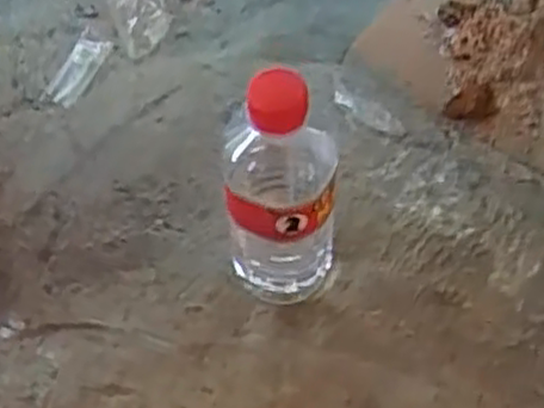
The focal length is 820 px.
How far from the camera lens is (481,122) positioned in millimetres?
724

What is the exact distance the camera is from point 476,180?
644mm

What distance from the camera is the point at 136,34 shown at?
79.4cm

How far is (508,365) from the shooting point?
1.768ft

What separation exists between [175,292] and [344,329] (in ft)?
0.40

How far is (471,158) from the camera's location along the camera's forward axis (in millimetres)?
667

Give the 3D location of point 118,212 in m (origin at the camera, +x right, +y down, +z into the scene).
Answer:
(-0.117, 0.008, 0.622)

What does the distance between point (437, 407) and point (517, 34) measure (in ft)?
1.27

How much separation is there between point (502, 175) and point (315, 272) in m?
0.20

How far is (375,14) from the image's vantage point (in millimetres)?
805

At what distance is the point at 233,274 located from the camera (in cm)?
57.0

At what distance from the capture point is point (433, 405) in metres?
0.52

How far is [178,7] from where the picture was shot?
845mm

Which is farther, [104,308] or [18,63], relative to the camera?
[18,63]

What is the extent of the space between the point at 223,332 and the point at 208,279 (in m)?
0.04

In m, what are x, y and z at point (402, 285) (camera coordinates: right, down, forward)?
(0.091, 0.058, 0.574)

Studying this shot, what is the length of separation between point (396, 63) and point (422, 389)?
34.4 cm

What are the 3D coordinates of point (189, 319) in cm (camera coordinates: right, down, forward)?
(-5.9, 8.1, 57.0)

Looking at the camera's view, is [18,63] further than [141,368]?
Yes

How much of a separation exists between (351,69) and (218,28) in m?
0.14
